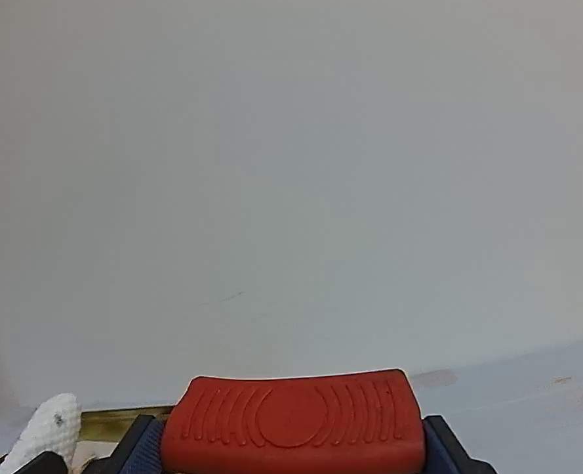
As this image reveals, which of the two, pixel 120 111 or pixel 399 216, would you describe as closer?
pixel 399 216

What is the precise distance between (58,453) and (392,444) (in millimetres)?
151

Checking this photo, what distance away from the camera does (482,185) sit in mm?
454

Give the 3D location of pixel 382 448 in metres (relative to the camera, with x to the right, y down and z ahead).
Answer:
(0.025, 0.055, 0.094)

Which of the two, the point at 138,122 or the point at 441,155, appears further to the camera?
the point at 138,122

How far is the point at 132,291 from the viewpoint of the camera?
516mm

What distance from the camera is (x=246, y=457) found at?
9.4cm

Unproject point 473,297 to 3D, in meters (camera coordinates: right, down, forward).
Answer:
(0.226, 0.068, 0.462)

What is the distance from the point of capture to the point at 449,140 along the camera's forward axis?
457 mm

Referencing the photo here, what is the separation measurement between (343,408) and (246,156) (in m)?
0.416

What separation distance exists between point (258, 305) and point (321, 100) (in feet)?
0.869

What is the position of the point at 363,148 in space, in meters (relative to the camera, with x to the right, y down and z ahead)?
(0.085, -0.107, 0.471)

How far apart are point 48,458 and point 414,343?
1.418ft

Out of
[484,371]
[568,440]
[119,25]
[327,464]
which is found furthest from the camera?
[119,25]

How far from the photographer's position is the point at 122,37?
50.4 centimetres

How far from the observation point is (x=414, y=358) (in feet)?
1.554

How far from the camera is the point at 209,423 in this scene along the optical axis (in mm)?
105

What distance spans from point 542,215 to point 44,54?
77.0 centimetres

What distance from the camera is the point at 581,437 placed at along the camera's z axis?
0.242m

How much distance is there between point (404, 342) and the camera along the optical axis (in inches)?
18.67

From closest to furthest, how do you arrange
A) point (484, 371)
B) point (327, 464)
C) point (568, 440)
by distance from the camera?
point (327, 464) → point (568, 440) → point (484, 371)

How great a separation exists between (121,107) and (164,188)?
14.0cm

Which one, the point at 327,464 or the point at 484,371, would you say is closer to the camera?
the point at 327,464
